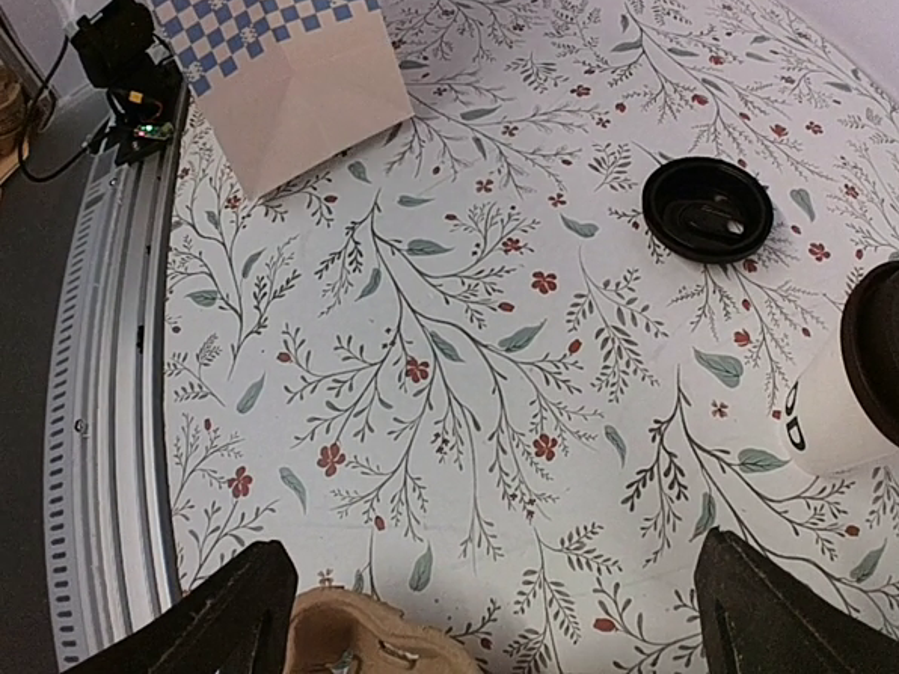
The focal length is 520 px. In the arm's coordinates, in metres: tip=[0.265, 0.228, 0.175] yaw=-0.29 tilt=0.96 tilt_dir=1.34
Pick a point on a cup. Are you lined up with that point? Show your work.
Cup: pixel (880, 394)
Going straight down, the gripper lands at: (522, 573)
Error right in the picture ≈ 0.143 m
Error up in the picture ≈ 0.045 m
Picture right, in the arm's axes = (cos(yaw), sin(yaw)) = (cos(-0.29), sin(-0.29)) = (0.958, -0.286)
Picture up, in the arm's axes = (-sin(yaw), cos(yaw)) = (0.286, 0.958)
Move = error right × picture right + error up × picture up = 0.143 × (0.958, -0.286) + 0.045 × (0.286, 0.958) = (0.150, 0.002) m
Target = tip + move = (0.265, 0.228) + (0.150, 0.002) = (0.415, 0.230) m
Distance to move = √(0.150² + 0.002²) = 0.150 m
Lined up (within 0.02 m)? 0.150 ≥ 0.02, so no
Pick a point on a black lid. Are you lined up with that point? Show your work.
Black lid: pixel (709, 210)
Going straight down, the gripper lands at: (522, 573)
Error right in the picture ≈ 0.141 m
Error up in the picture ≈ 0.217 m
Picture right, in the arm's axes = (cos(yaw), sin(yaw)) = (cos(-0.29), sin(-0.29)) = (0.958, -0.286)
Picture up, in the arm's axes = (-sin(yaw), cos(yaw)) = (0.286, 0.958)
Move = error right × picture right + error up × picture up = 0.141 × (0.958, -0.286) + 0.217 × (0.286, 0.958) = (0.197, 0.168) m
Target = tip + move = (0.265, 0.228) + (0.197, 0.168) = (0.462, 0.396) m
Distance to move = √(0.197² + 0.168²) = 0.259 m
Lined up (within 0.02 m)? 0.259 ≥ 0.02, so no
